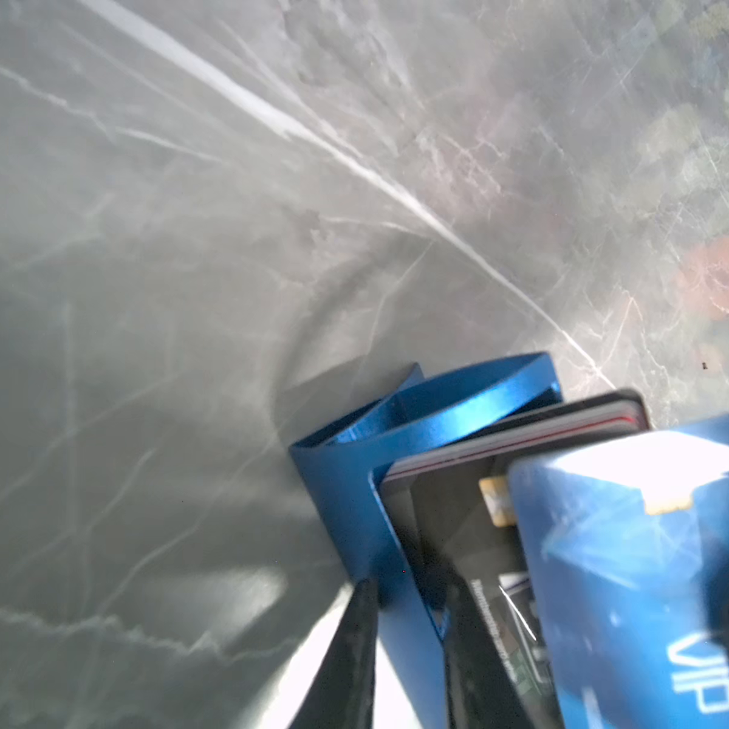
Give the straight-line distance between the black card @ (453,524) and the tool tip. 2.5 centimetres from the fingertips.
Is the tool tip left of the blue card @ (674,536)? Yep
